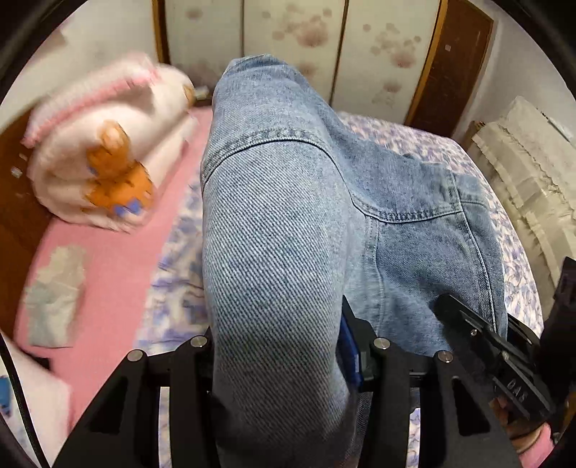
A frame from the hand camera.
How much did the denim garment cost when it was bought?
The photo can't show what the denim garment cost.
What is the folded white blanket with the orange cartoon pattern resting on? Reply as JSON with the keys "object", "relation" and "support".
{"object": "folded white blanket", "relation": "on", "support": "pink sheet"}
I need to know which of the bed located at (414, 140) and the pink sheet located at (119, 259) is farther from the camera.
the bed
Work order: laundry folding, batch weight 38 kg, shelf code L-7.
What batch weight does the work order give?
38 kg
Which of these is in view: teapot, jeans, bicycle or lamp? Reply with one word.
Jeans
